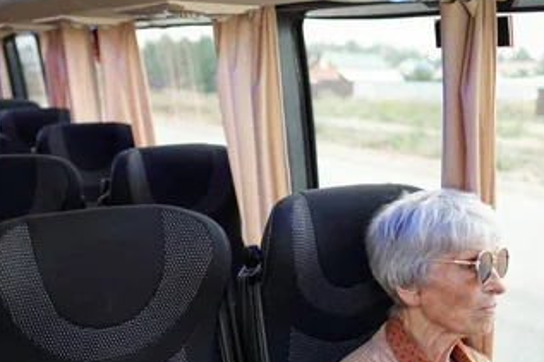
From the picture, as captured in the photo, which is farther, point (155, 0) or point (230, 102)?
point (230, 102)

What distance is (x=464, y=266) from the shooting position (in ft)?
5.89

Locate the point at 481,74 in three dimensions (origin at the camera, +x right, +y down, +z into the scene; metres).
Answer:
(0.67, -0.34, 2.54)

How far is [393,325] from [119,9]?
7.87 feet

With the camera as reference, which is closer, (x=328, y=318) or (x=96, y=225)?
(x=96, y=225)

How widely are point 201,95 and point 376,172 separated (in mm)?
1653

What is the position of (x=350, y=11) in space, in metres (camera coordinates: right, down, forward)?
(0.33, -0.71, 3.36)

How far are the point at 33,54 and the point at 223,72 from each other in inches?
173

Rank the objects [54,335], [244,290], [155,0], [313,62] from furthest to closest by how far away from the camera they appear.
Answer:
[313,62], [155,0], [244,290], [54,335]

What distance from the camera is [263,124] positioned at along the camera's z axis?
3727 millimetres

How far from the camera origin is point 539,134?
102 inches

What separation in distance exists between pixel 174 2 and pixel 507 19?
4.15 ft

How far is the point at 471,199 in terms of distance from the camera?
6.21 feet

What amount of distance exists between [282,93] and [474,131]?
1.38 m

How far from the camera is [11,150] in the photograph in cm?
517

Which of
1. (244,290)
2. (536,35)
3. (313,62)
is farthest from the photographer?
(313,62)

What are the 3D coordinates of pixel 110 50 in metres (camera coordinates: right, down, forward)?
(-1.10, -0.88, 5.39)

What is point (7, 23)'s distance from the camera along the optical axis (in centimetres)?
525

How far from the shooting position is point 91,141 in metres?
5.02

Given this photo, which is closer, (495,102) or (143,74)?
(495,102)

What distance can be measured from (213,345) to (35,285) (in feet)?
1.40

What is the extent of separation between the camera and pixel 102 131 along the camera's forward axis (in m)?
5.07

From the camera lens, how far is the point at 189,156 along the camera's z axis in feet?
12.2
